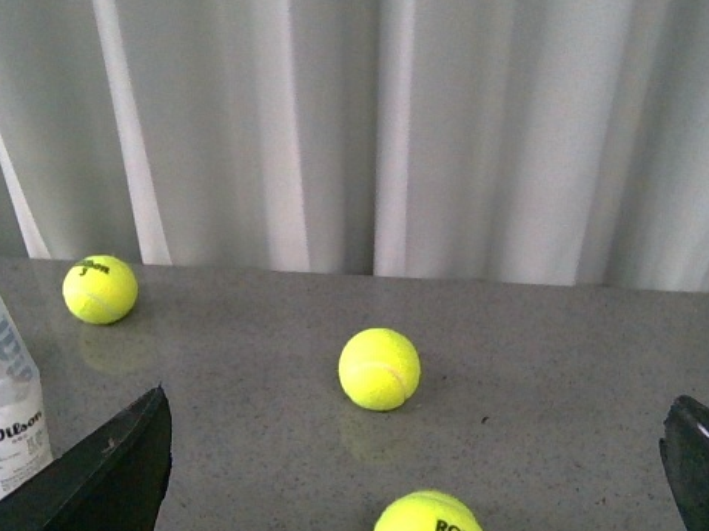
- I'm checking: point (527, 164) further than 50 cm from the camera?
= yes
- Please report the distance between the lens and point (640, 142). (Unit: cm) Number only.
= 63.2
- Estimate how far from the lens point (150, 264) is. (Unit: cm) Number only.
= 73.0
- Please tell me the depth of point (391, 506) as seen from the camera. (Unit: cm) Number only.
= 35.2
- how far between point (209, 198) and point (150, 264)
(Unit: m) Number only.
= 0.117
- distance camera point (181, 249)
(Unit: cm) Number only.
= 71.6
